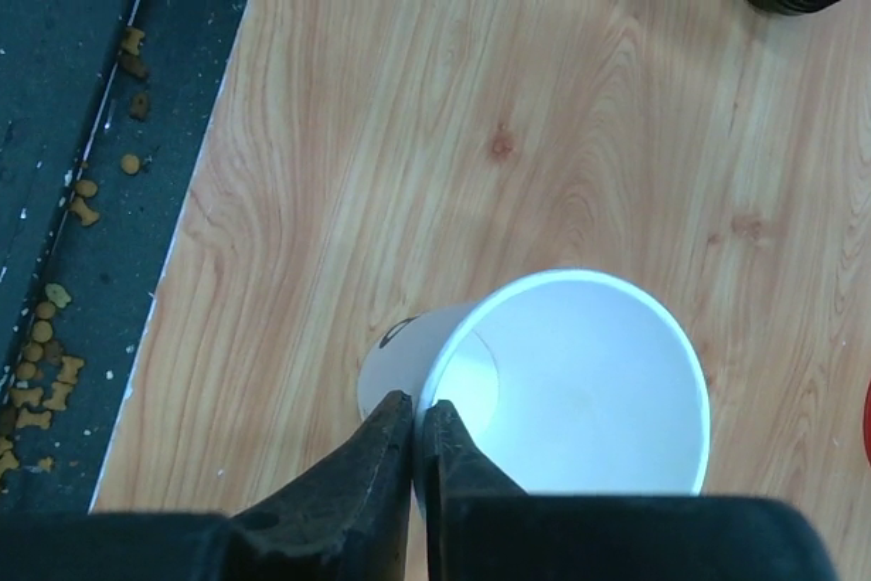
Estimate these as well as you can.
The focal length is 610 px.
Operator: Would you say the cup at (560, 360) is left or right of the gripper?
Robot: Right, judging by the image.
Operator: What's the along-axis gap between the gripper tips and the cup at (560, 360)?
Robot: Still 0.035 m.
